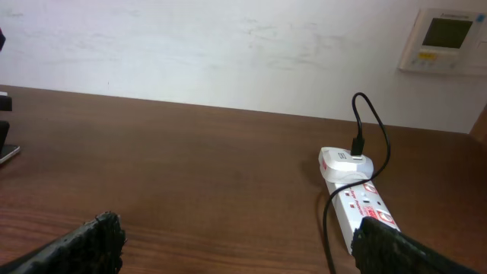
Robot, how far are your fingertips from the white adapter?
about 29.1 cm

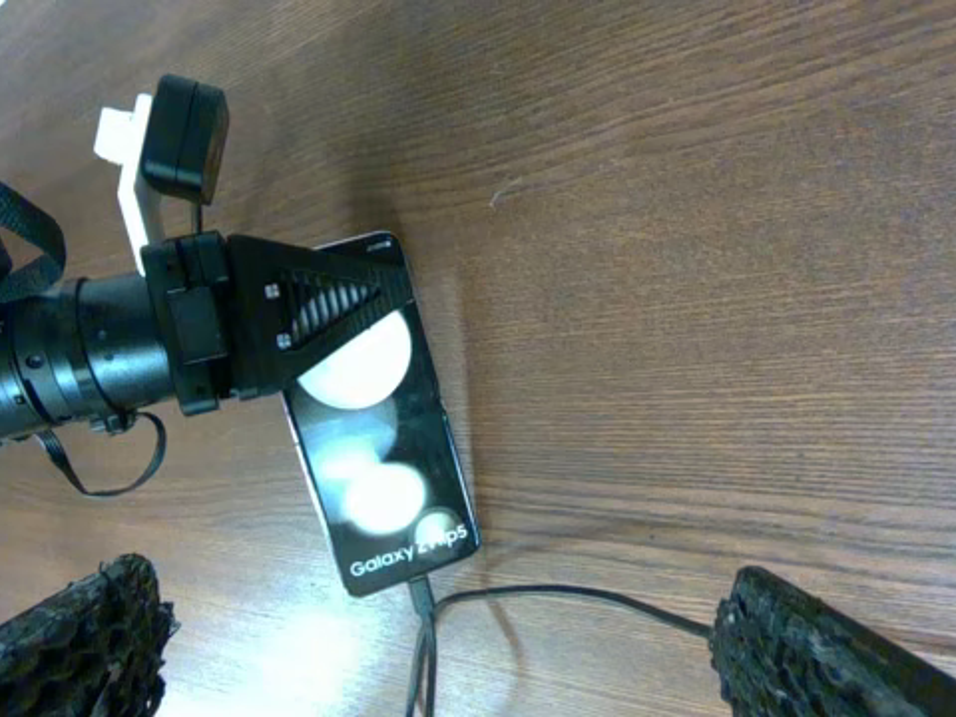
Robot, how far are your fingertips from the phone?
about 21.0 cm

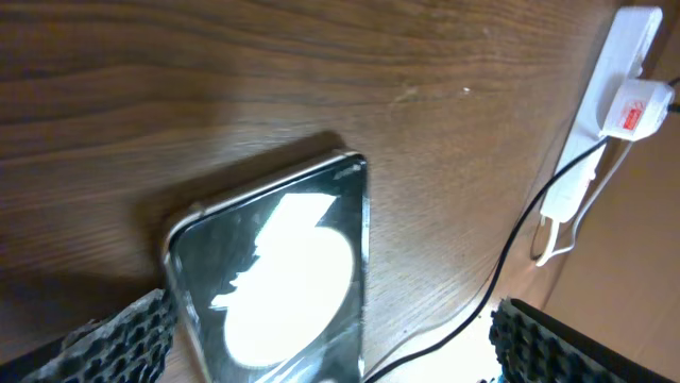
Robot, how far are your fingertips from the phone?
about 3.0 cm

